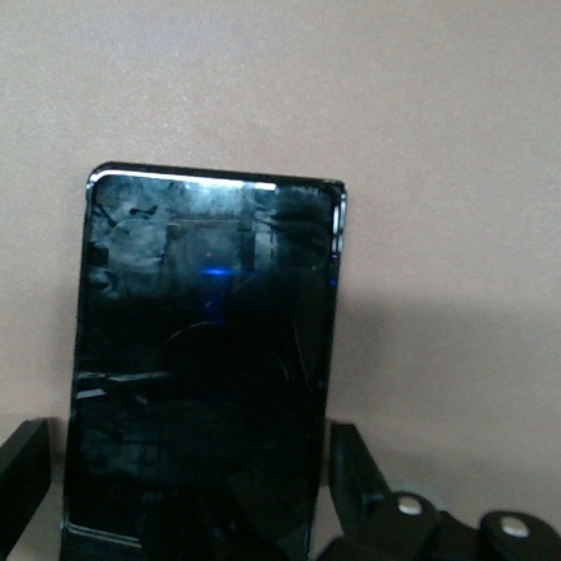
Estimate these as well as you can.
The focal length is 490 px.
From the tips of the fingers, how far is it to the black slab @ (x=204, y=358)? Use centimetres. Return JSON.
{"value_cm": 4}
